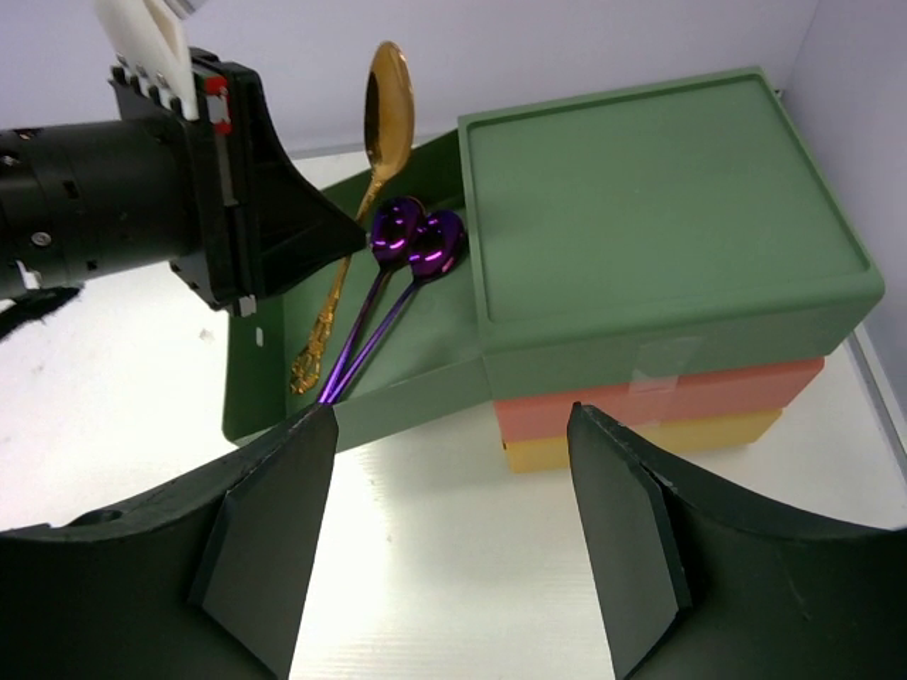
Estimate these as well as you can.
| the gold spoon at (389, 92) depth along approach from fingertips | 186 millimeters. |
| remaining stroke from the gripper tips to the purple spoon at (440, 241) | 232 millimeters. |
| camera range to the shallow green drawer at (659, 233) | 304 millimeters. |
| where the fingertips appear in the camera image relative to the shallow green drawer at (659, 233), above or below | Below. |
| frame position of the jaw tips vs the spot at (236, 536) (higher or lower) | Higher. |
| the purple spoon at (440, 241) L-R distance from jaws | 8 millimeters to the left. |
